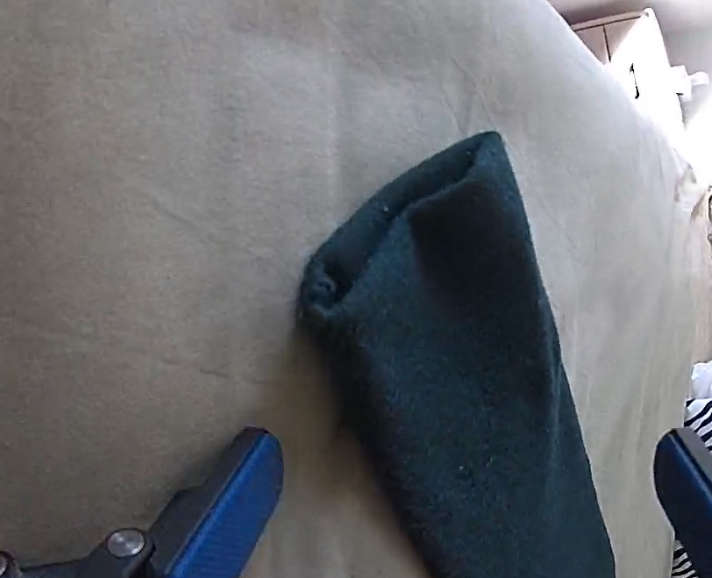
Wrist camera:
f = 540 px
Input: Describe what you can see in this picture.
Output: A dark teal piece of fabric, shaped like a sleeve or trouser leg, lies on a beige cloth-covered surface, with two blue-and-black gripper fingers at the lower edges.
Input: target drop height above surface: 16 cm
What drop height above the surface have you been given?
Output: The given drop height is 16 cm above the surface.
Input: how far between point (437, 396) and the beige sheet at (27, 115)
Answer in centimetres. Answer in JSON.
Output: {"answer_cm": 11.8}
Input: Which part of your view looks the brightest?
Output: The upper right corner.
